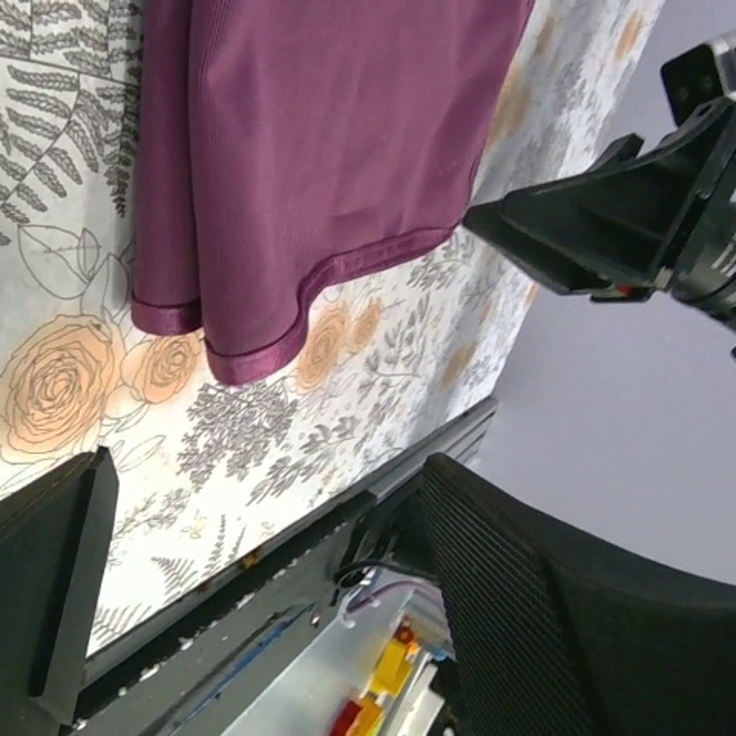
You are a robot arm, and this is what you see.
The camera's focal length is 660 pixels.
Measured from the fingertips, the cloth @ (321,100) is 11 centimeters away.
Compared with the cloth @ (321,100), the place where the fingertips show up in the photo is lower.
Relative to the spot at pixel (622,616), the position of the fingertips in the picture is higher.
